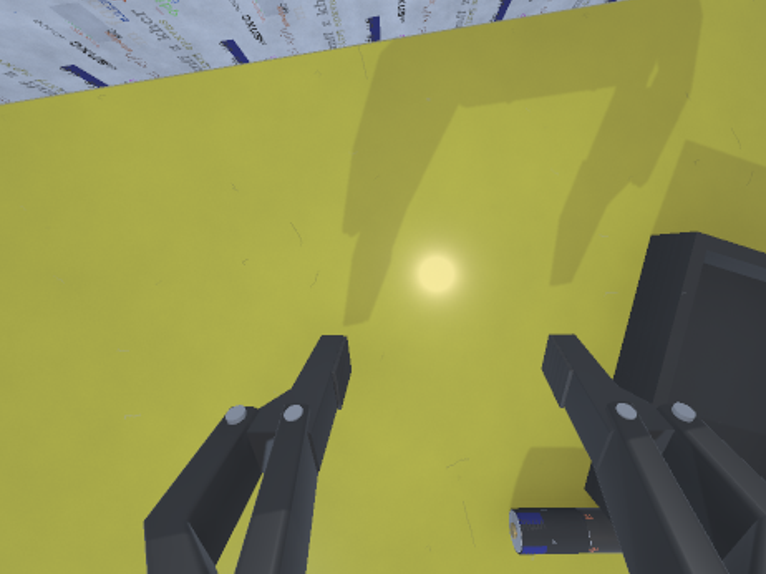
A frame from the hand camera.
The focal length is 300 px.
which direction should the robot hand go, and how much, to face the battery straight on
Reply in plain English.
You point straight at the battery after moving 1.8 inches right and 2.7 inches down.
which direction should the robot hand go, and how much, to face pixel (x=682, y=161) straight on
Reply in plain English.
You point straight at pixel (x=682, y=161) after moving 4.4 inches right and 2.4 inches up.
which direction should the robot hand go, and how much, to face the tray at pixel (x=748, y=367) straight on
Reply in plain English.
You point straight at the tray after moving 5.5 inches right and 0.9 inches down.
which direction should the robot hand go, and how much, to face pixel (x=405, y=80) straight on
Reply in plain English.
You point straight at pixel (x=405, y=80) after moving 0.6 inches left and 3.7 inches up.
